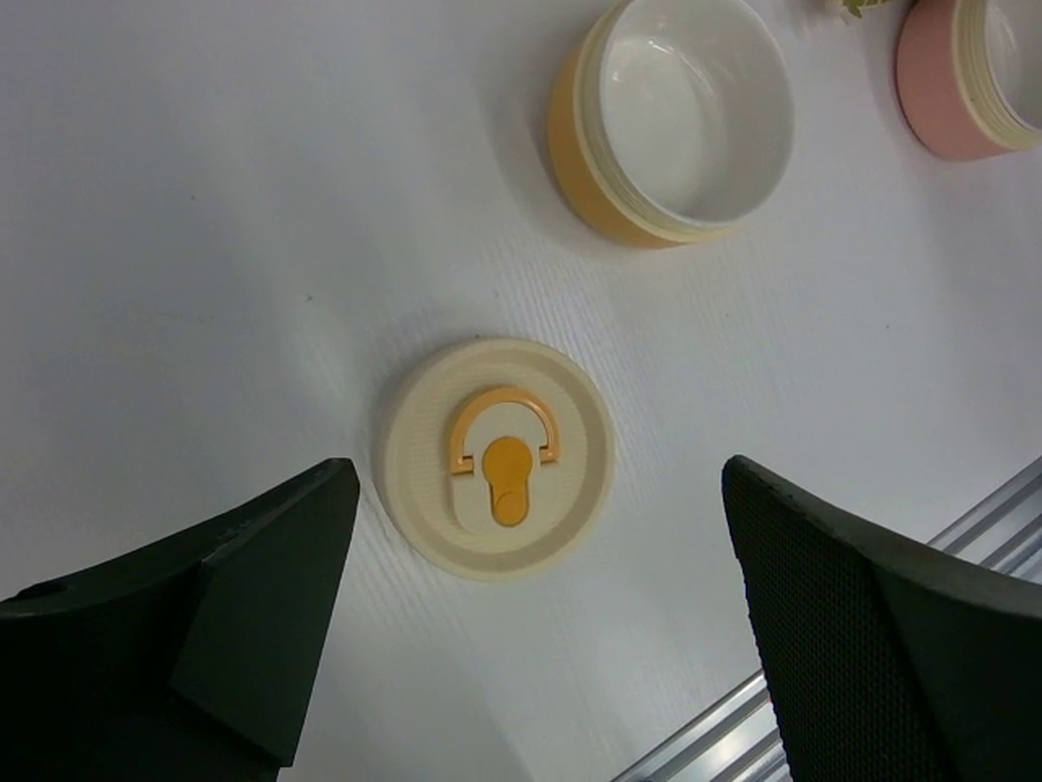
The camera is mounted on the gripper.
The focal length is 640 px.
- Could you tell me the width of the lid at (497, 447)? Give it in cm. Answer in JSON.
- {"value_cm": 11.5}
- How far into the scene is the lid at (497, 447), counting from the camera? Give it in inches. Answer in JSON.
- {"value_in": 11.6}
